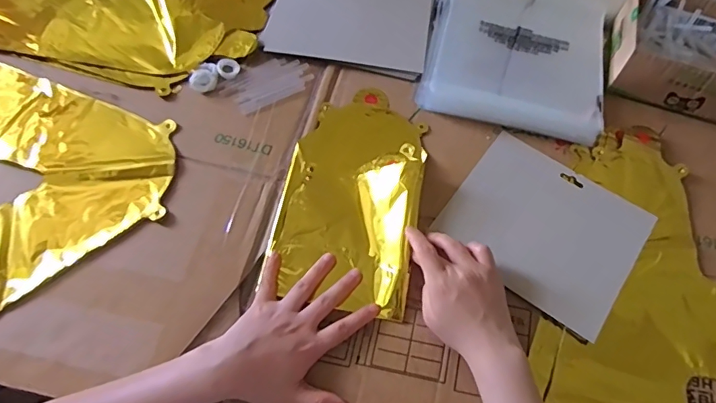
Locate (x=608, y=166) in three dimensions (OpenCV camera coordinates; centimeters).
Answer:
(29.2, -4.1, 54.3)

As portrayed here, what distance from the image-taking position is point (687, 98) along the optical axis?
1.804ft

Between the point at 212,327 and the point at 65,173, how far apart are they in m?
0.232

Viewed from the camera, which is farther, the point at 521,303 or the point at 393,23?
the point at 393,23

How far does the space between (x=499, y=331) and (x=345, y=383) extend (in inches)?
5.88

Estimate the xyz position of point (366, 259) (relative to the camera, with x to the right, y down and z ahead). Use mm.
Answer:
(9, 59, 490)

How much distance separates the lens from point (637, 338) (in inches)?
17.76

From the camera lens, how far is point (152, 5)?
62.6cm

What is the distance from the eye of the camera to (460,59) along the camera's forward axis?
583 millimetres

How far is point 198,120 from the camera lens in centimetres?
56.6

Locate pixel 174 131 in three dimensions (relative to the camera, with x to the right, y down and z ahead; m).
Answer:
(-0.204, -0.078, 0.559)

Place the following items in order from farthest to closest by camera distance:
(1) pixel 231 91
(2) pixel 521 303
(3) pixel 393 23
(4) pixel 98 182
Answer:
(3) pixel 393 23 → (1) pixel 231 91 → (4) pixel 98 182 → (2) pixel 521 303

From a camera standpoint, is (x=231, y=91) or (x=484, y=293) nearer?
(x=484, y=293)

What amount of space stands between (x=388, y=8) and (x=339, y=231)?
324 mm

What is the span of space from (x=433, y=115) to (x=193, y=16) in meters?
0.316

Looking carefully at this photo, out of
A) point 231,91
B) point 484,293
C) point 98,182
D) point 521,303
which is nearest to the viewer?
point 484,293

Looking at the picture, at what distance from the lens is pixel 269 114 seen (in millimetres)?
570

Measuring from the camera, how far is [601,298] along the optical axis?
467mm

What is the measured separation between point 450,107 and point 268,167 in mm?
221

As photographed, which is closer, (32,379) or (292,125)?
(32,379)

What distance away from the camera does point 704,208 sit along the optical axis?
20.24 inches

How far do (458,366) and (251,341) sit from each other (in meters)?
0.191

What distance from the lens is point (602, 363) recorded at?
1.455 feet
